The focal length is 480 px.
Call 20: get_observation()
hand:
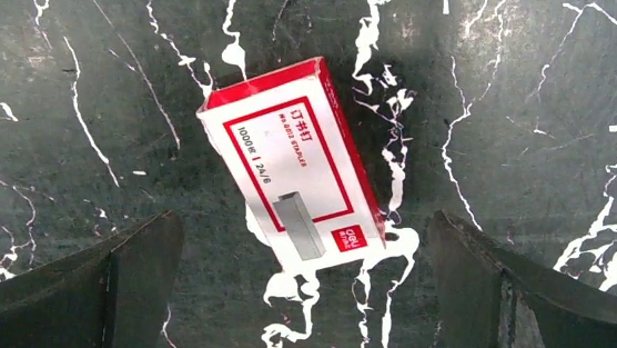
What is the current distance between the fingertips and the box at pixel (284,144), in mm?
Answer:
Approximately 25 mm.
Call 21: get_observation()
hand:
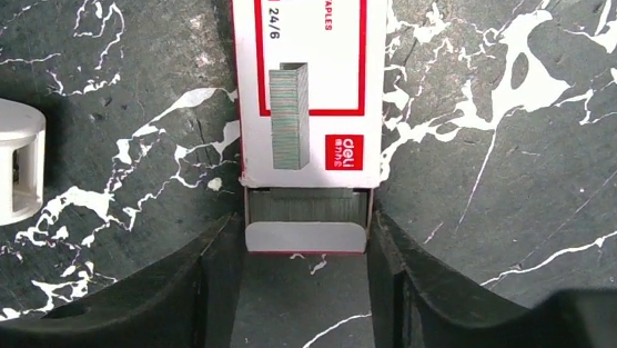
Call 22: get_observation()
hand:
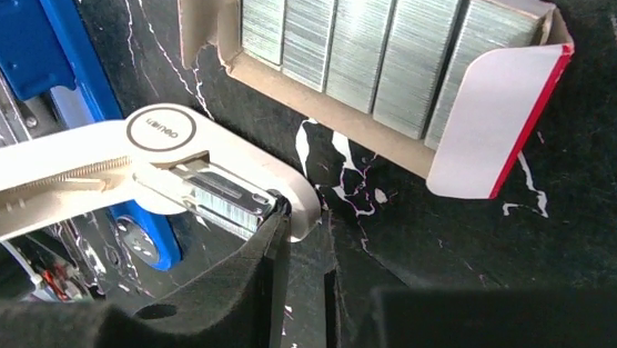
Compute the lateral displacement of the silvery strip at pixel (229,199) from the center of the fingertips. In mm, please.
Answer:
Left 22 mm.
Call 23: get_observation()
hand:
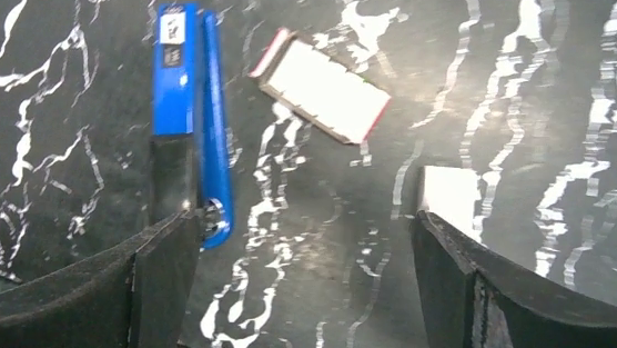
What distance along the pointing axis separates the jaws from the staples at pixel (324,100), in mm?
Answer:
Approximately 147 mm.
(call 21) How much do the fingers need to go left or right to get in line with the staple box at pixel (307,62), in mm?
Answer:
Right 3 mm.
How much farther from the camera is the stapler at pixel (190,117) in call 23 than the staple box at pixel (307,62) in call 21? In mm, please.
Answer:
144 mm.
